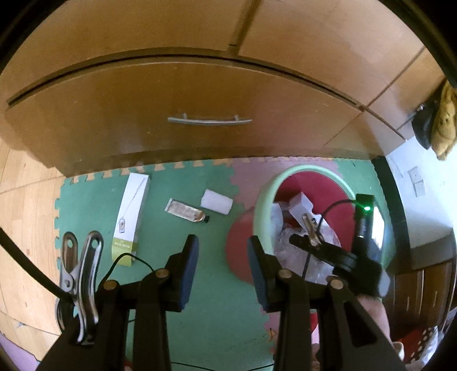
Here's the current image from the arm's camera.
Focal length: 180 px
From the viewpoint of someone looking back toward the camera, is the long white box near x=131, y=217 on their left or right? right
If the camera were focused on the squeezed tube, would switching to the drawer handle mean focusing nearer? yes
